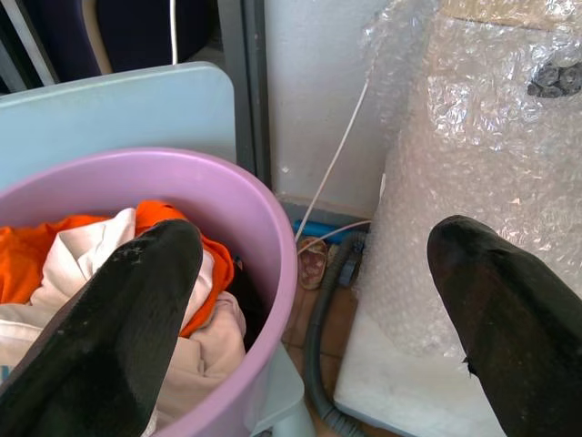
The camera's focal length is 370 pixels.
What's the depth to the grey hose at <320, 318>?

About 905 mm

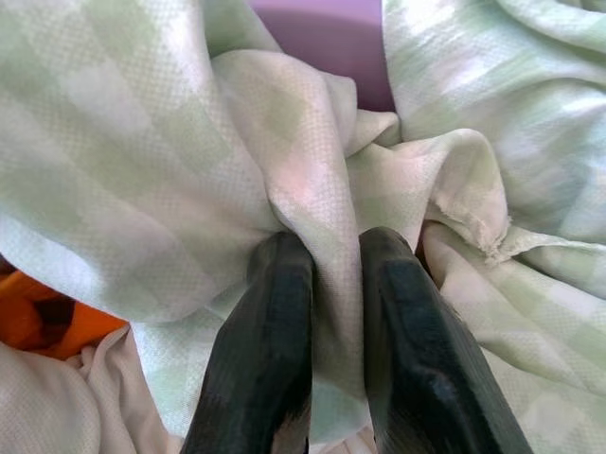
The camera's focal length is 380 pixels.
What's the depth to the green checked cloth at <170, 142>?

About 72 mm

